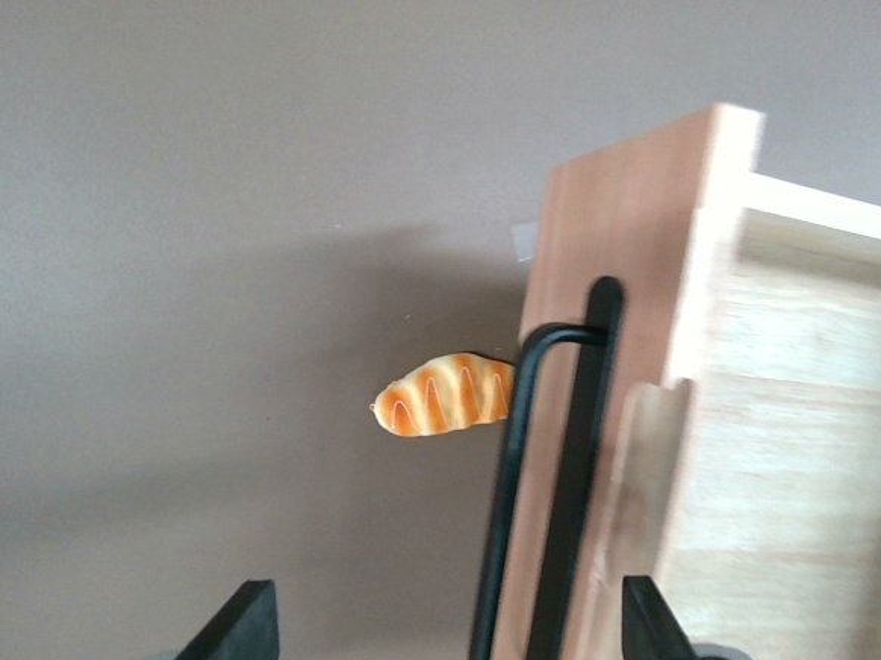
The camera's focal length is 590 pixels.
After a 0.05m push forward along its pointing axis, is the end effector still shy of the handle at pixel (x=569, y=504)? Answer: yes
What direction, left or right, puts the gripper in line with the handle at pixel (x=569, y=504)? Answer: Right, that's it.
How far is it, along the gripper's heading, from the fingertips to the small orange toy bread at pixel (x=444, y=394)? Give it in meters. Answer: Roughly 0.297m.
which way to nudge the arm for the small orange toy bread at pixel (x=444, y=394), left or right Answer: The small orange toy bread at pixel (x=444, y=394)? left.
